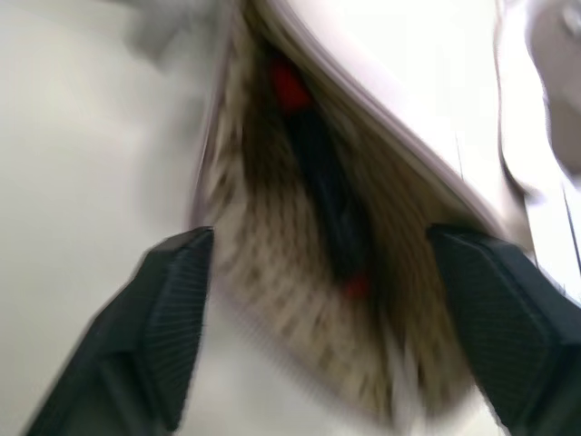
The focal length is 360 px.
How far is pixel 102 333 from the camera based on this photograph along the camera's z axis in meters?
0.058

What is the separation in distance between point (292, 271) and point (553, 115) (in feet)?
1.089

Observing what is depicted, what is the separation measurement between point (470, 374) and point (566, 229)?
28.2 centimetres

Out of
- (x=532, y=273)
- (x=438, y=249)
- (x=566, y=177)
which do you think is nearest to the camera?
(x=532, y=273)

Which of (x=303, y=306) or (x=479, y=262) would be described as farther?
(x=303, y=306)

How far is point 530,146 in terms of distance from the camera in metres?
0.333

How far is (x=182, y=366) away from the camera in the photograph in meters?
0.070

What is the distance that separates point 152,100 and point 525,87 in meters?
0.372

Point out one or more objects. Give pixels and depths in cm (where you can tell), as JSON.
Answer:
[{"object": "open pouch", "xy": [271, 272], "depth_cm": 14.2}, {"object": "marker", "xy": [314, 153]}]

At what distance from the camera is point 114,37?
0.474 ft

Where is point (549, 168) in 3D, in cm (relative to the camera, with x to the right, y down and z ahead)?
(24.2, -4.5, 32.5)

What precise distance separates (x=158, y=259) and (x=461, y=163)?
296mm

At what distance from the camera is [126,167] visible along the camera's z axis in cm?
13.8

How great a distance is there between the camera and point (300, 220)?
0.487 ft

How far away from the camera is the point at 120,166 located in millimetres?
137

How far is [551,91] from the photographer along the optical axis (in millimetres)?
338

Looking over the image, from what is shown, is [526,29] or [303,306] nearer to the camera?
[303,306]

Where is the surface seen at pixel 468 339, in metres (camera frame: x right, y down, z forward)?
(0.040, 0.027, 0.078)
